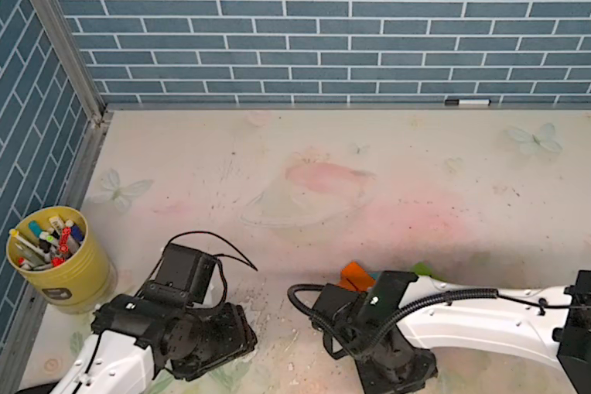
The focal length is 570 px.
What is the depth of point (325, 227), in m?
1.043
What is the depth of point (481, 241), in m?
1.021
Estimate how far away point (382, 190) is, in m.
1.104
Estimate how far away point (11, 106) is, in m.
0.968
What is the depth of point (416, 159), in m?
1.152
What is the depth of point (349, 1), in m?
1.075
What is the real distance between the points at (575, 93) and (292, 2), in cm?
65.4
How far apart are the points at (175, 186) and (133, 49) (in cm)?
29.8
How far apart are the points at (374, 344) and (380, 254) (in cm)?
39.6
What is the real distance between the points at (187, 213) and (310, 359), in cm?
36.5
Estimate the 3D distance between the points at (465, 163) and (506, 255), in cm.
21.7
